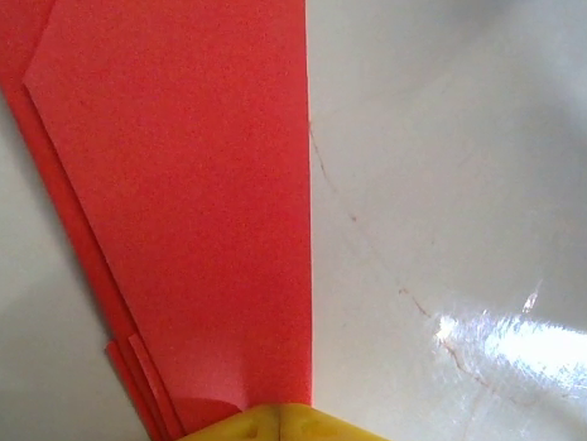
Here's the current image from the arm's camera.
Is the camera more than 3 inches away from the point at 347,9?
yes

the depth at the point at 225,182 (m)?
0.084 metres

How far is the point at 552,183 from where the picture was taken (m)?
0.174 metres

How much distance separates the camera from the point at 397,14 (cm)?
11.5 centimetres

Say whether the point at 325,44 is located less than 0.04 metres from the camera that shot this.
no

